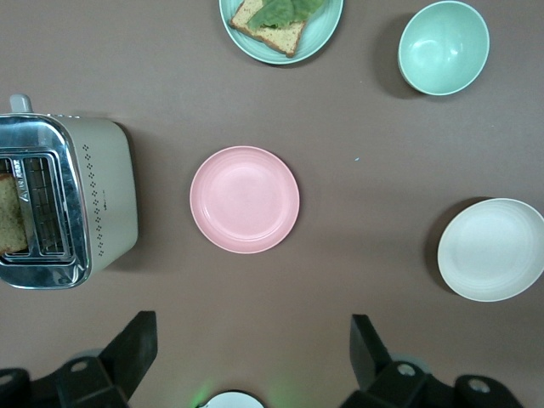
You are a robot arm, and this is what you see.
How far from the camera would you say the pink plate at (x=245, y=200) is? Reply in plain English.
That's 61.6 centimeters.
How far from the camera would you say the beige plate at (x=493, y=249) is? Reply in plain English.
That's 59.6 centimeters.
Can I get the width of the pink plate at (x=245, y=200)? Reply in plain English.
Something like 20.2 centimeters.
